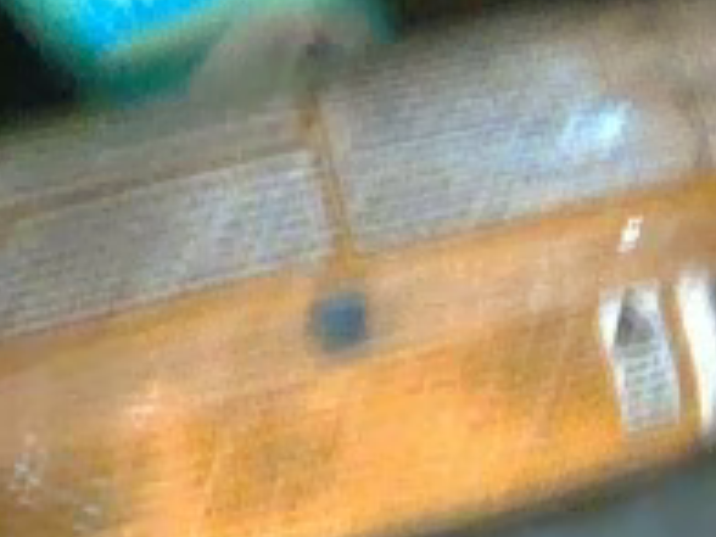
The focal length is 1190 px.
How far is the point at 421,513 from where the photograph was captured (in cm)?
19.0

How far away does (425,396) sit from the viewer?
189mm

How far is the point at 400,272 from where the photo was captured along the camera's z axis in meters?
0.19

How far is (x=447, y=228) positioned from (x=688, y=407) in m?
0.05

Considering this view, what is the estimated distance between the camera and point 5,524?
18.6 cm

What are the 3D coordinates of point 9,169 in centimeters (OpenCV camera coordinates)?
(-5.8, -1.6, 19.9)

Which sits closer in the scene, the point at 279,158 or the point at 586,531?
the point at 279,158

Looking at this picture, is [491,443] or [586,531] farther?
[586,531]

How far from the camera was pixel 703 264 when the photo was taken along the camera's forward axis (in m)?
0.19

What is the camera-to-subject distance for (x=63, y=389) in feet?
0.61

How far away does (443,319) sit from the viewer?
0.623 ft

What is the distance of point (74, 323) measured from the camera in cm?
18.9

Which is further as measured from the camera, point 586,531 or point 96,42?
point 586,531

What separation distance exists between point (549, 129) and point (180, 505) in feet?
0.28

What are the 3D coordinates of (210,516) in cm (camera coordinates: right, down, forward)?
(-2.3, 4.0, 18.7)

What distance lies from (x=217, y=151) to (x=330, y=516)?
0.06m

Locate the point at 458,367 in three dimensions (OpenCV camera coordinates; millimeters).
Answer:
(16, 16, 190)

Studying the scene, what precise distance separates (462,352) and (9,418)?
73mm

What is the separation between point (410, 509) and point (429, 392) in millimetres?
19

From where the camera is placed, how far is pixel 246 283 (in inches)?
7.46

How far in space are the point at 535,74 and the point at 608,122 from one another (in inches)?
0.57
